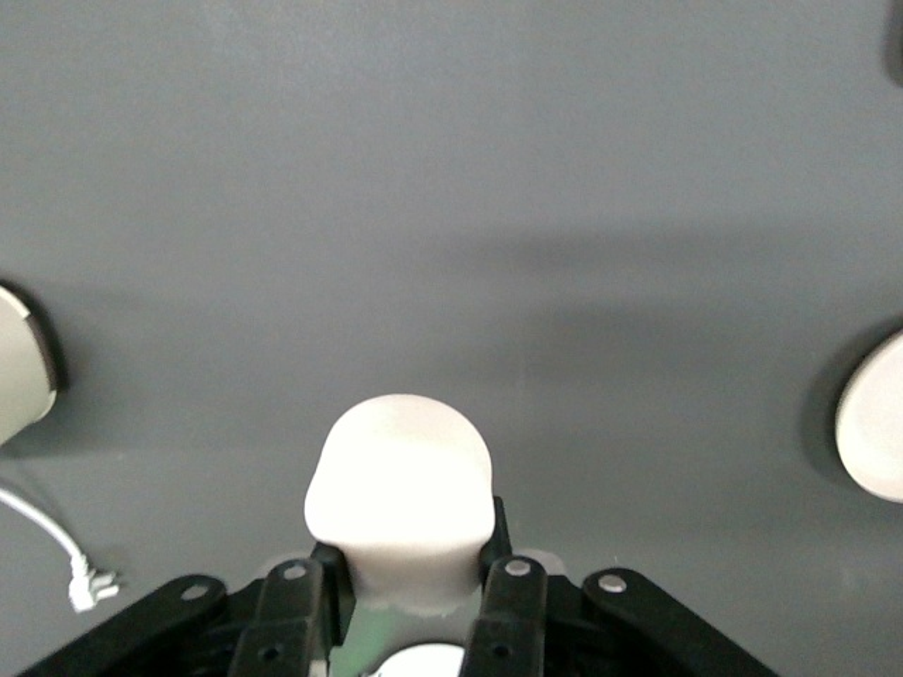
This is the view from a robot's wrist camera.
- width of the bun: 49 mm
- camera-to-bun distance: 135 mm
